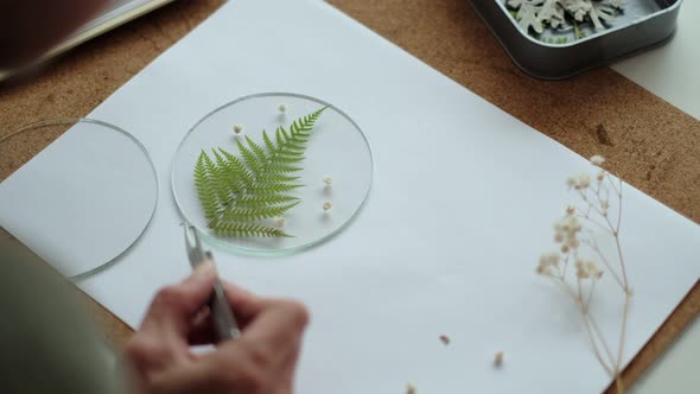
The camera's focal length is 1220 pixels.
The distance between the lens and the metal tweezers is 565 mm.
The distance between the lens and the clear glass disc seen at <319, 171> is 689 mm.
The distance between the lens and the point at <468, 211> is 675 mm.
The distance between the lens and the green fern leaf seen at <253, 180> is 679 mm.
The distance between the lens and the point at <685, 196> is 677 mm.
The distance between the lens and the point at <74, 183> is 695 mm.
